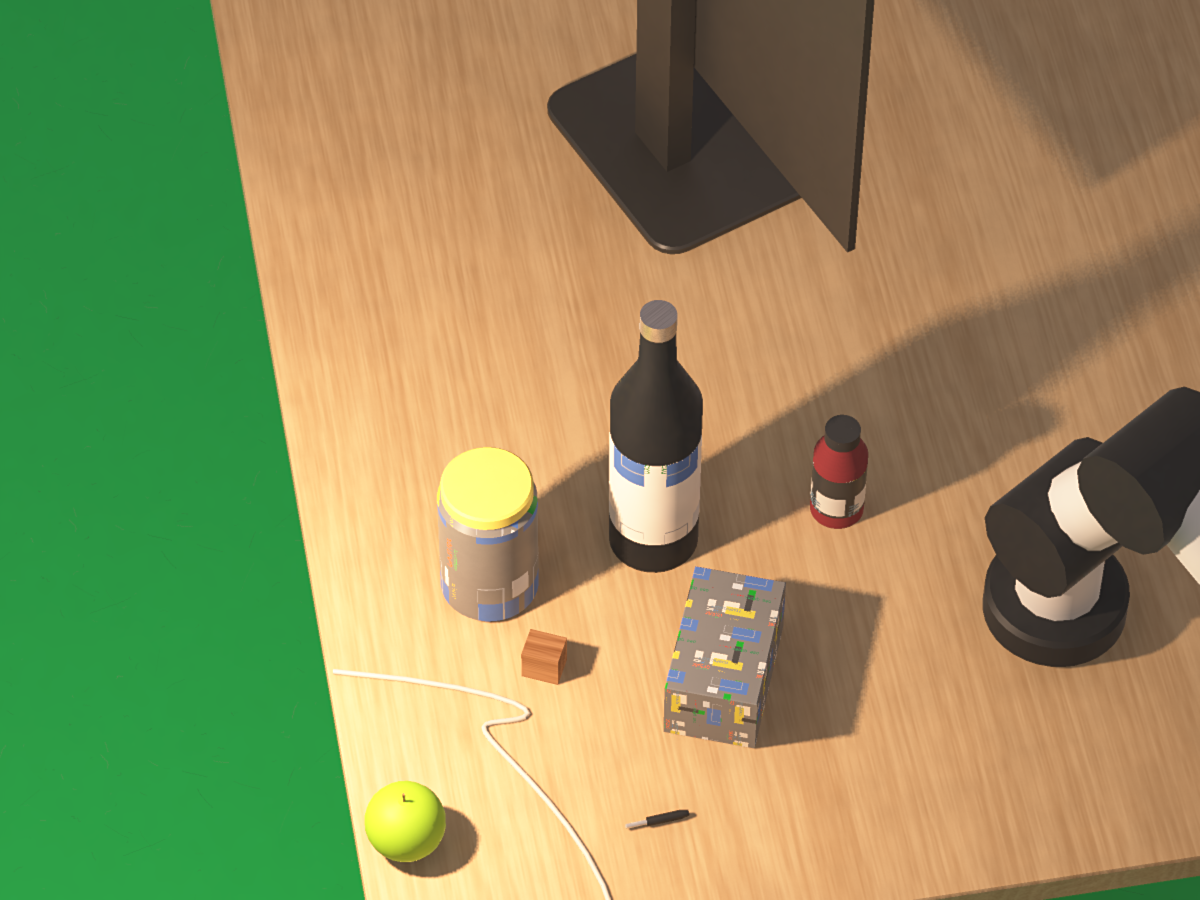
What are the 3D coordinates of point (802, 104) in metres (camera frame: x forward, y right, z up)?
(3.802, 0.170, 0.290)

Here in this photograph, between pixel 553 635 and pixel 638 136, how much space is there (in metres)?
0.568

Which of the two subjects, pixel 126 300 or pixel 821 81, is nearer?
pixel 821 81

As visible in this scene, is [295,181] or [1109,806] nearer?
[1109,806]

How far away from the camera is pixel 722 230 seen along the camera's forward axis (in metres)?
4.030

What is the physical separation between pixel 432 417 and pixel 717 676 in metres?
0.400

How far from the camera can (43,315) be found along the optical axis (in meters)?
5.119

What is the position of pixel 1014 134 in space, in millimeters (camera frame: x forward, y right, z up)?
(4110, 376, 286)

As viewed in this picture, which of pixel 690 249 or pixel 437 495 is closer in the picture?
pixel 437 495

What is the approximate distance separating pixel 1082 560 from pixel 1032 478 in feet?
0.263

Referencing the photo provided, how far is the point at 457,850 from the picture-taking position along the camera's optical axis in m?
3.650

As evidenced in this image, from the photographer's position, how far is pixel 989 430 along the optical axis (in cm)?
390.8

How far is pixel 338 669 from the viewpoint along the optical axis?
375.0cm

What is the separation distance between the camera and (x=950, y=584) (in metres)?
3.810

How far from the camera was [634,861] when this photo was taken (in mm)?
3645

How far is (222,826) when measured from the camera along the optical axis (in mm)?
4711

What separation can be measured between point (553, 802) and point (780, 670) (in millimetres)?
228

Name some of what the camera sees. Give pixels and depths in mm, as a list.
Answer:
- bottle [839,474]: 3782 mm
- plug [660,818]: 3660 mm
